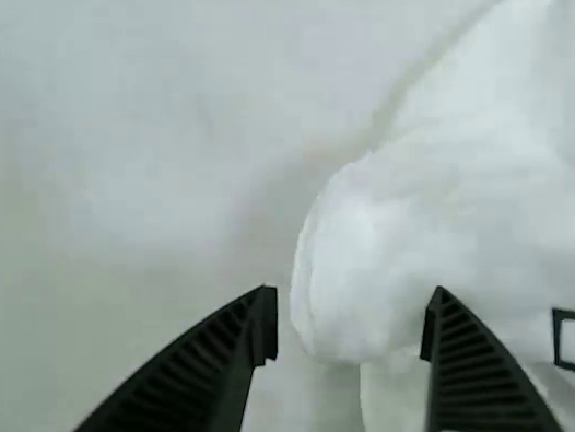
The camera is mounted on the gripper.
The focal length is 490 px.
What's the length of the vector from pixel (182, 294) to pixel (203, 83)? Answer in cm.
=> 7.6 centimeters
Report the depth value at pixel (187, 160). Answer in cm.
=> 17.5 centimeters
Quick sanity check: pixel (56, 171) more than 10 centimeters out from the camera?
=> yep
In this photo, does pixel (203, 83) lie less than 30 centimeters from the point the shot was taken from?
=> yep
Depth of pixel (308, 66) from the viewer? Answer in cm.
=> 16.2 centimeters
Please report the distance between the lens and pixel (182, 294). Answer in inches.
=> 7.3 inches
